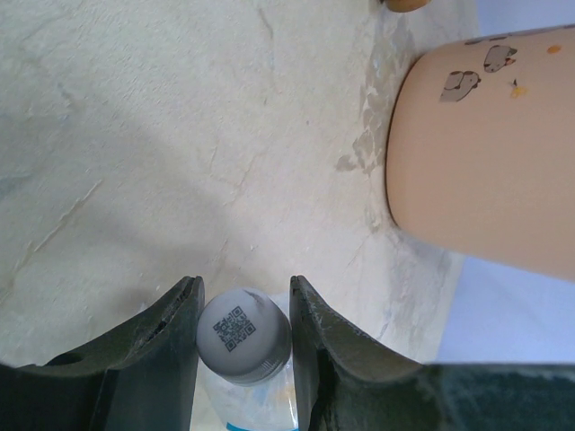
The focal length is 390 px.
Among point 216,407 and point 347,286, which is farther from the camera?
point 347,286

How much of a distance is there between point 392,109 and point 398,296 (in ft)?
0.77

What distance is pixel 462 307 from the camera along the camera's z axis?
774 mm

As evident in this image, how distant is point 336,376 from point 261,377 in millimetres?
68

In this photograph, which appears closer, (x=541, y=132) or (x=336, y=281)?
(x=541, y=132)

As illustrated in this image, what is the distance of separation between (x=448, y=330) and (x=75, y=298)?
0.76 meters

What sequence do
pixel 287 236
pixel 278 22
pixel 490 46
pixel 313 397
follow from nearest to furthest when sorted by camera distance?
pixel 313 397 → pixel 278 22 → pixel 287 236 → pixel 490 46

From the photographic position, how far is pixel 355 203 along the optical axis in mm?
340

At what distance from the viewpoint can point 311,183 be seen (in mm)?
276

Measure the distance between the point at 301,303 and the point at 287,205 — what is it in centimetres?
15.0

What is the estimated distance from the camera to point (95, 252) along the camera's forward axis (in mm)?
154

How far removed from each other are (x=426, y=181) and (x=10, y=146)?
309mm

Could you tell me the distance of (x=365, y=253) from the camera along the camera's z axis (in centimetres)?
37.7

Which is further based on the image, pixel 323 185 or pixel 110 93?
pixel 323 185

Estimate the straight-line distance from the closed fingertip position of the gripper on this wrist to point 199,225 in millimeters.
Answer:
62

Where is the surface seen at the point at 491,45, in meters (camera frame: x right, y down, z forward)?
(0.171, -0.143, 0.333)

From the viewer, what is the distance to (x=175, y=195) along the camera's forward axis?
0.597 ft

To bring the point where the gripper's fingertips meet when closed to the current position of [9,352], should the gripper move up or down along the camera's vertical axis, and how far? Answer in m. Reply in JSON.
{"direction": "down", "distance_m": 0.024}

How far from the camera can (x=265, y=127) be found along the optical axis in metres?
0.23

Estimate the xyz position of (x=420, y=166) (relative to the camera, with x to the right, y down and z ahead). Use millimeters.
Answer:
(116, -43, 345)

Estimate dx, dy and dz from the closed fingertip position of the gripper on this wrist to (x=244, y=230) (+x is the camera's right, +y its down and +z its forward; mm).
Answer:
(-10, -17, 79)

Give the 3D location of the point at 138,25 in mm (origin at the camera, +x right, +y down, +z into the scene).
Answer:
(-60, -76, 152)

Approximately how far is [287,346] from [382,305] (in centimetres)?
34.0

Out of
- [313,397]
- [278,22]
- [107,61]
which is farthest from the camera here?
[278,22]

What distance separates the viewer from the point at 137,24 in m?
0.15

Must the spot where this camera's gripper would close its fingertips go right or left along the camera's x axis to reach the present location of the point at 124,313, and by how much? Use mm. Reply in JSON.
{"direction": "left", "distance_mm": 58}

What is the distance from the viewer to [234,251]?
0.22m
